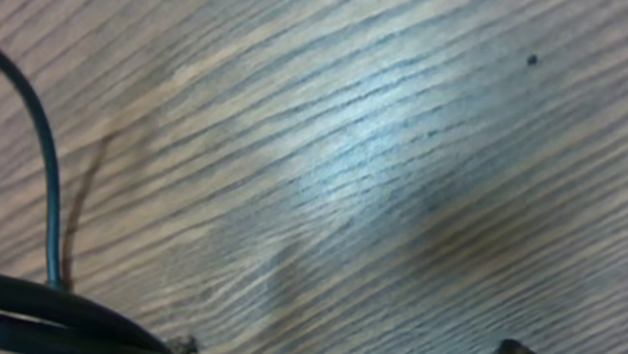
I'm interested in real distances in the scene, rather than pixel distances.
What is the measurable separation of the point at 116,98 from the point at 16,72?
44mm

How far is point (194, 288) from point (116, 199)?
43 mm

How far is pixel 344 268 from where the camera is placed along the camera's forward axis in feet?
0.502

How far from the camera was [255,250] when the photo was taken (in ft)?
0.525

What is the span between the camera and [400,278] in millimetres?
149

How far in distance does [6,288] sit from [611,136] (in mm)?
153

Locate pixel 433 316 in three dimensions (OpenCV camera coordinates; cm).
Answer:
(3.9, 4.5, 14.7)

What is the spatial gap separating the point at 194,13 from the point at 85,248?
94 mm

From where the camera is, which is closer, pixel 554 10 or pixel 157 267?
pixel 554 10

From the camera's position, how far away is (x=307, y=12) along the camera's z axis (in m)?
0.157

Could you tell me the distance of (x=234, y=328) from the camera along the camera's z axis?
6.37 inches

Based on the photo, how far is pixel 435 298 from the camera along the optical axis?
0.146 m

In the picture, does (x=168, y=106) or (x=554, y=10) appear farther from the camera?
(x=168, y=106)

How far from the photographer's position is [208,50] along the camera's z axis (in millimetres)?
165

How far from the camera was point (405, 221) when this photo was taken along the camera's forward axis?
14.9cm

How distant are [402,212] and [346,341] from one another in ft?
0.154

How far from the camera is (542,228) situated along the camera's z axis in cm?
13.9

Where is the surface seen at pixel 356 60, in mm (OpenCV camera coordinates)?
(14, -38, 153)

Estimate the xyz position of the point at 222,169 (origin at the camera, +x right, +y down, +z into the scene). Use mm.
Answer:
(-31, -2, 163)

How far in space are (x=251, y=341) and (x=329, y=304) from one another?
3.1cm
